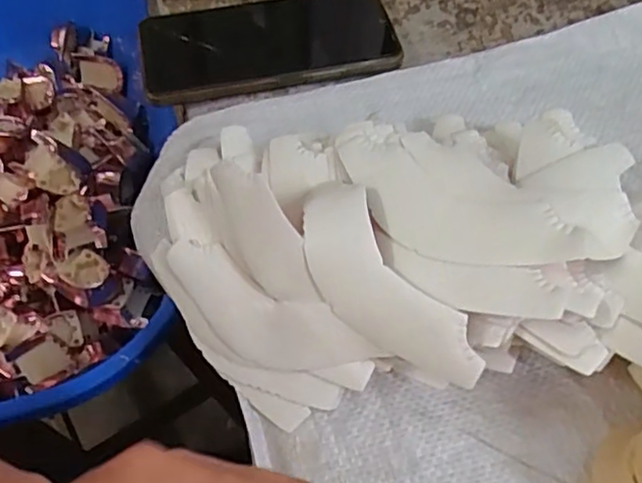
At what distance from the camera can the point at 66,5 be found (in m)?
0.717

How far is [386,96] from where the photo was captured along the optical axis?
0.383 m

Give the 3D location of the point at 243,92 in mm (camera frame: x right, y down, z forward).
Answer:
(-48, -92, 388)

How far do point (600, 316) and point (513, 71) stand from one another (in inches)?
7.86

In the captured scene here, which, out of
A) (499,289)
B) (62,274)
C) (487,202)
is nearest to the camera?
(499,289)

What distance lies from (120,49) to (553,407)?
0.639 metres

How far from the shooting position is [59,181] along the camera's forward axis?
1.595 ft

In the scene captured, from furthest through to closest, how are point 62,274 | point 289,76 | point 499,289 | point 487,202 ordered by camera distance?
point 62,274 > point 289,76 > point 487,202 > point 499,289

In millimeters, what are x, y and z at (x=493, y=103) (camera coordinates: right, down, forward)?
(107, -85, 386)

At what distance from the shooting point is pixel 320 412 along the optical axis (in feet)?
0.914

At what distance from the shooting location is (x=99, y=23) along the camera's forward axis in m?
0.721

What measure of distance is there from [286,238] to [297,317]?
3.6cm

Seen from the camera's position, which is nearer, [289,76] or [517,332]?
[517,332]

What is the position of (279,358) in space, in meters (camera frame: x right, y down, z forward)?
(-0.019, 0.053, 0.284)

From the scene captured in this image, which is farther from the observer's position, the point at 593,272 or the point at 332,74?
the point at 332,74

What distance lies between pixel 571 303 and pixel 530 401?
6.6 centimetres

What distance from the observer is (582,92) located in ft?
1.268

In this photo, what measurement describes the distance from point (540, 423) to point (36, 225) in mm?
367

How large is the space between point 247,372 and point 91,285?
0.227m

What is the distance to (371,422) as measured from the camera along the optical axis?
27.7 centimetres

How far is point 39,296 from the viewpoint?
0.508m

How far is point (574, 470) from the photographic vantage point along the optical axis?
26.4 cm
